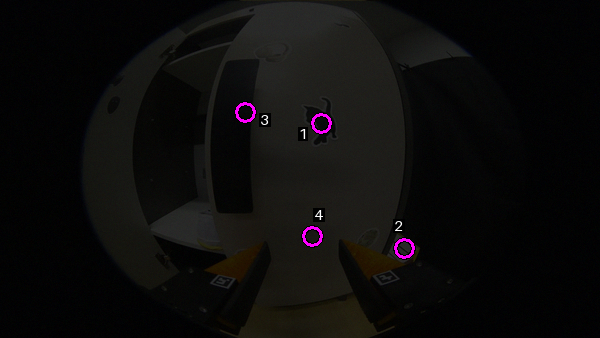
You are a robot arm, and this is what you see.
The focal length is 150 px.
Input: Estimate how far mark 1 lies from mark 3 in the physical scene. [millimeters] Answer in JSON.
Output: {"answer_mm": 79}
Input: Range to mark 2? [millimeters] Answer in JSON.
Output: {"answer_mm": 258}
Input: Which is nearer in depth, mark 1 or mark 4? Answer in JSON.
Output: {"answer": "mark 1"}
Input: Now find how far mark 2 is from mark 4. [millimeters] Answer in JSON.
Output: {"answer_mm": 289}
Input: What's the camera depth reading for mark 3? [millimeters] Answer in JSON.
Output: {"answer_mm": 98}
